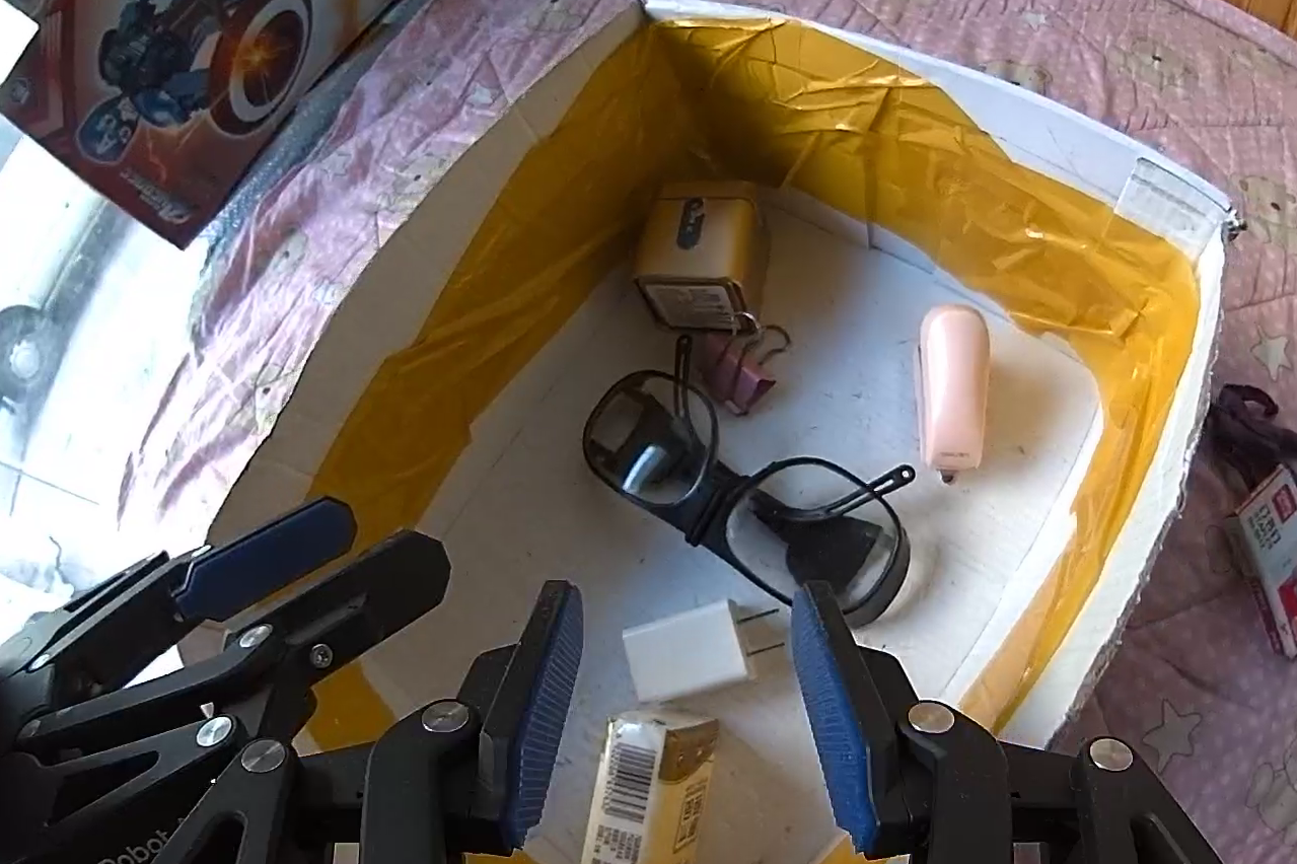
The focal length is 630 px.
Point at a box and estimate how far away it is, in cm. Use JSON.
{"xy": [701, 250], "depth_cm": 23.9}
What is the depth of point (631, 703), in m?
0.233
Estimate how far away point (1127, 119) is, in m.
0.258
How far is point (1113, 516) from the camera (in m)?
0.130
